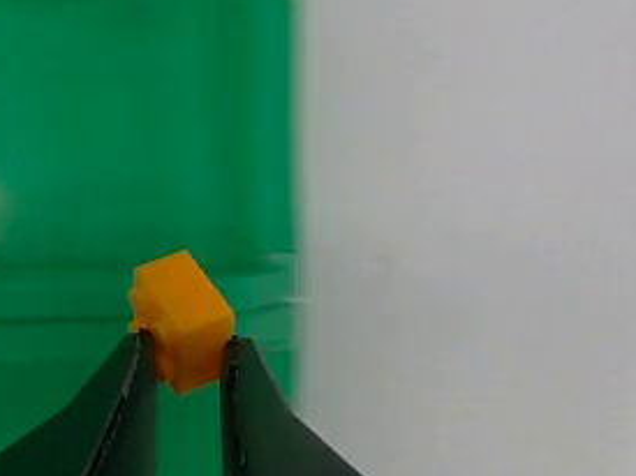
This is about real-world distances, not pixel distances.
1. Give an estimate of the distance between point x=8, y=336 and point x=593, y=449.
Somewhere around 27.8 cm.
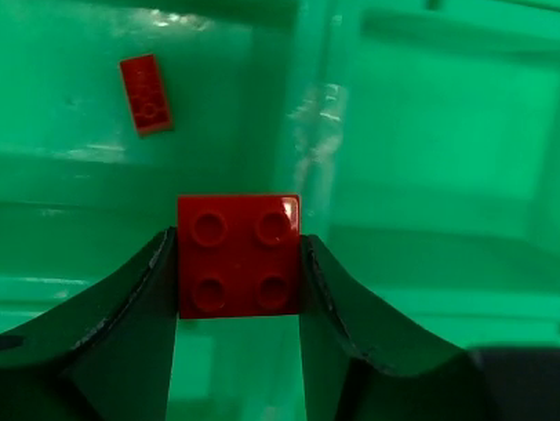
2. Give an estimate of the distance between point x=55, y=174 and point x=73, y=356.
Somewhere around 19.3 cm.
